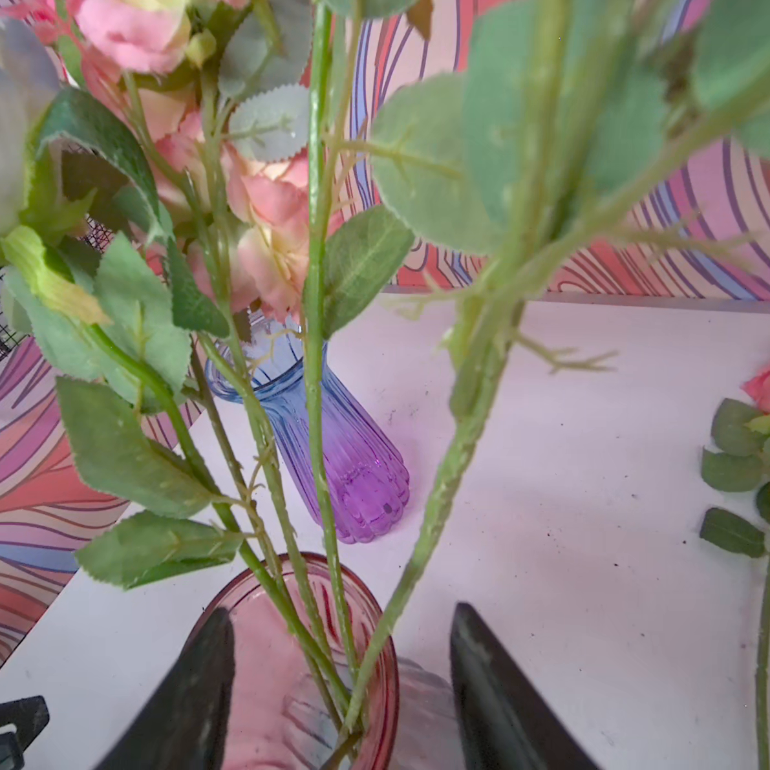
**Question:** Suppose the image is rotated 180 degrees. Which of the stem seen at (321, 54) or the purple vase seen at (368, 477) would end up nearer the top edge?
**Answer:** the purple vase

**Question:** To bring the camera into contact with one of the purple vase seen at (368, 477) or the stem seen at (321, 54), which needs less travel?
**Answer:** the stem

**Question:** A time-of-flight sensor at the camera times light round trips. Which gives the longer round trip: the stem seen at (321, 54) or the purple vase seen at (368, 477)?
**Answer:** the purple vase

